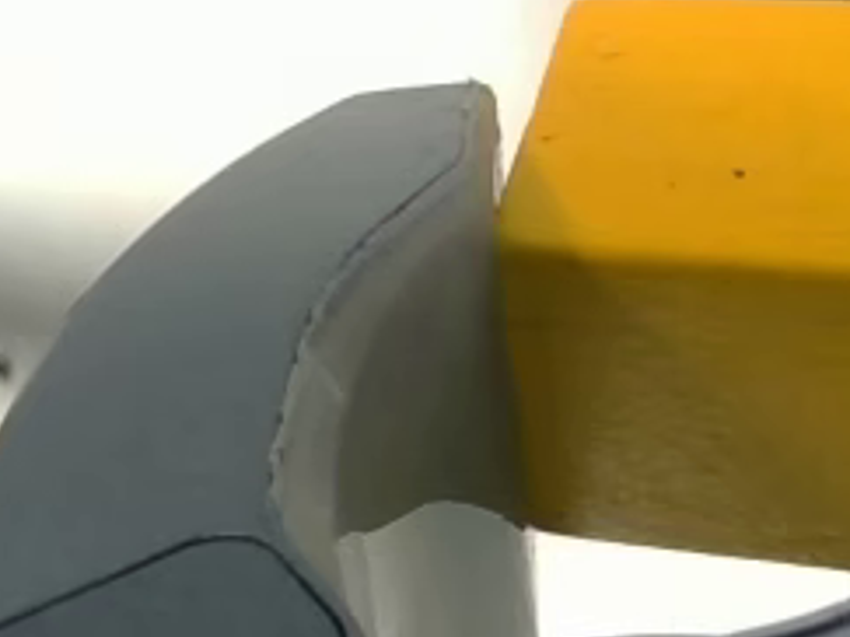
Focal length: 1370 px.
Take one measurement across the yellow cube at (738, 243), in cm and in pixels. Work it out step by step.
True size ≈ 4.9 cm
Edges: (730, 550), (746, 1)
Size in the image = √((746 − 730)² + (550 − 1)²) = 549 px
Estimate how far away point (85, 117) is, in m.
0.303
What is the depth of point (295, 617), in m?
0.071
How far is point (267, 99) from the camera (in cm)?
29.0
